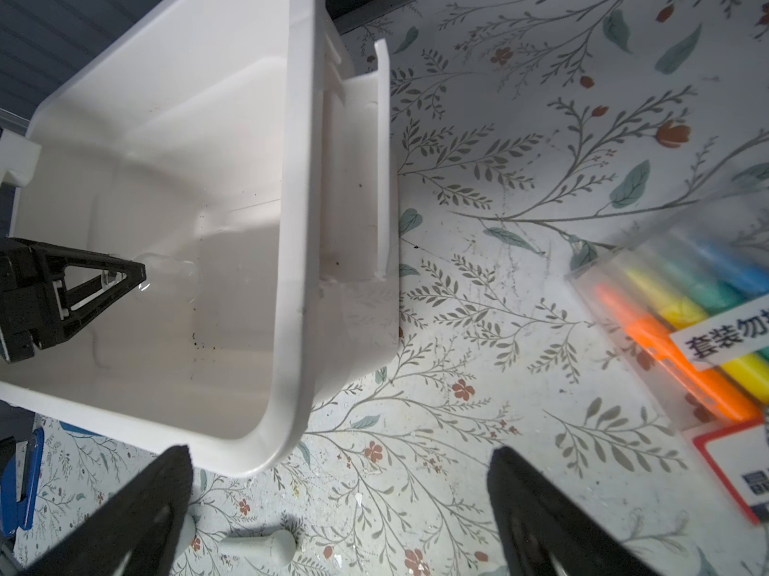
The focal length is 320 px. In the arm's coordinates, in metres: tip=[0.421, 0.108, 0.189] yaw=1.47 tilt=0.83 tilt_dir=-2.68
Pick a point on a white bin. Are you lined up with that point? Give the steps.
White bin: at (215, 138)
Going straight down, the gripper lands at: (453, 396)
Offset right in the picture ≈ -0.184 m
Offset up in the picture ≈ 0.216 m
Picture right, in the arm's axes = (cos(yaw), sin(yaw)) = (cos(1.47), sin(1.47)) = (0.101, 0.995)
Picture up, in the arm's axes = (-sin(yaw), cos(yaw)) = (-0.995, 0.101)
Move = offset right × picture right + offset up × picture up = -0.184 × (0.101, 0.995) + 0.216 × (-0.995, 0.101) = (-0.234, -0.161) m
Goal = tip + move = (0.421, 0.108) + (-0.234, -0.161) = (0.187, -0.053) m
Length of the move = √((-0.234)² + (-0.161)²) = 0.284 m
Lined up (within 0.02 m)? 0.284 ≥ 0.02, so no
